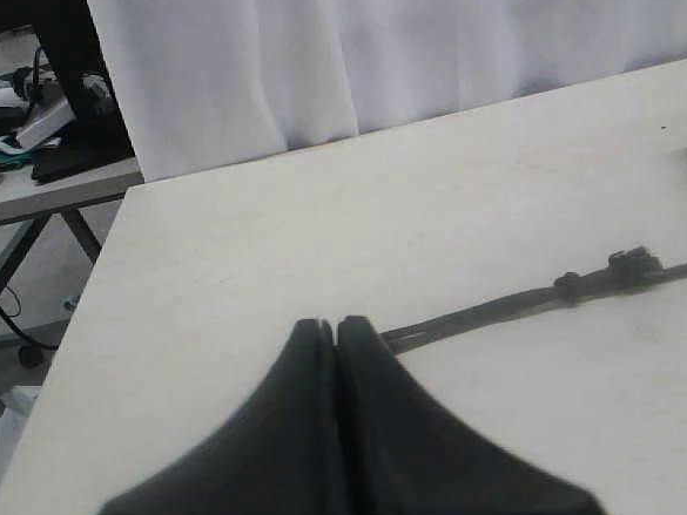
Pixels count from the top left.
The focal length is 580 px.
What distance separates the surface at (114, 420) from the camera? 381 mm.
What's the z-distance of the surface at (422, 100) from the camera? It's roughly 670 mm from the lens.
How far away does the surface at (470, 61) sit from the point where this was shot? Its depth is about 651 mm.
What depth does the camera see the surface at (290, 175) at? 621 mm from the camera.
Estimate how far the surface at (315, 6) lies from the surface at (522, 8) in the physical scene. Around 231 mm, point to point.
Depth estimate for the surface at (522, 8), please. The camera is 632 mm from the surface at (522, 8).
